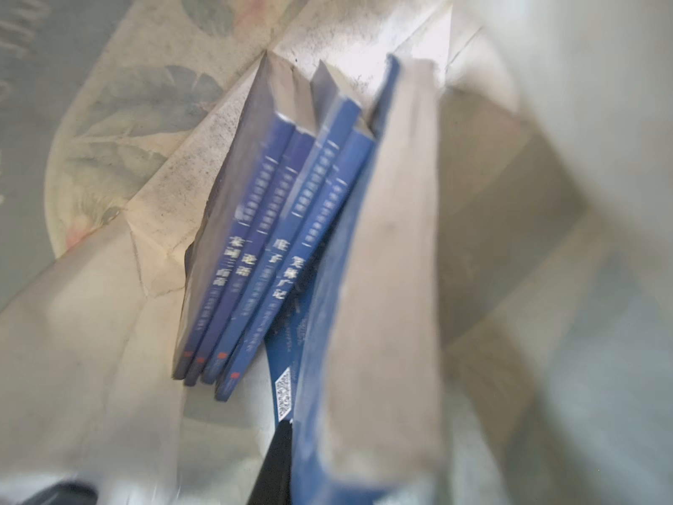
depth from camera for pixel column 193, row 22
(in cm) roughly 14.1cm
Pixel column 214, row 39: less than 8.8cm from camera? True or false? false
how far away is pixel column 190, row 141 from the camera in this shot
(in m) roughly 0.193m
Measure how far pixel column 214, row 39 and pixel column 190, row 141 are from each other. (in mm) roughly 65mm
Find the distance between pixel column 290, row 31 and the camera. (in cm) roughly 16.3cm
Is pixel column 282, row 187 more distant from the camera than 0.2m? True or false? false
